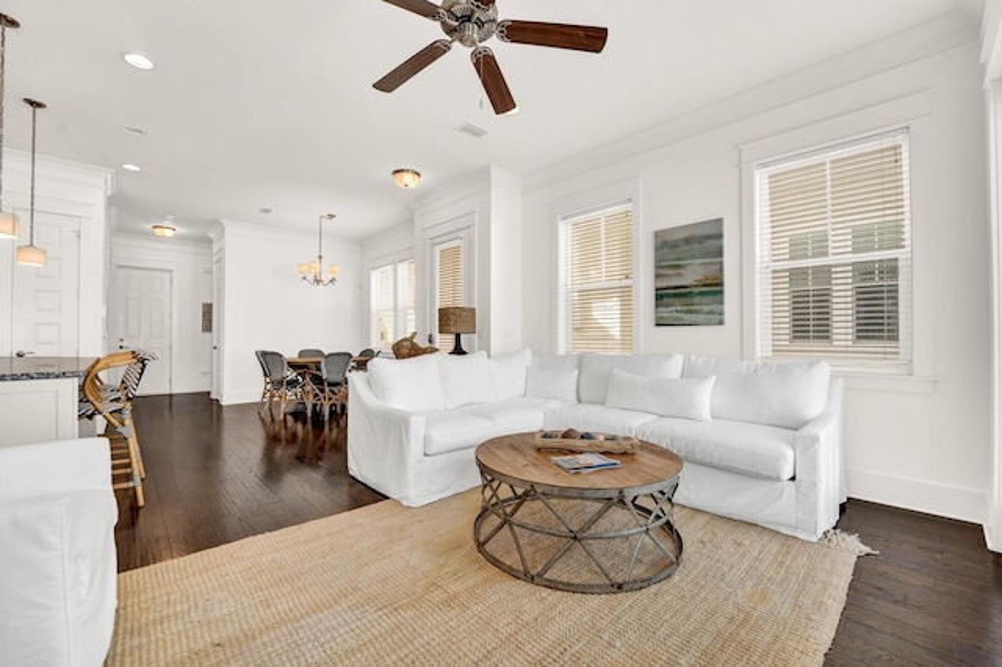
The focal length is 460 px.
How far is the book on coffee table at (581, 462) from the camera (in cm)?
218.0
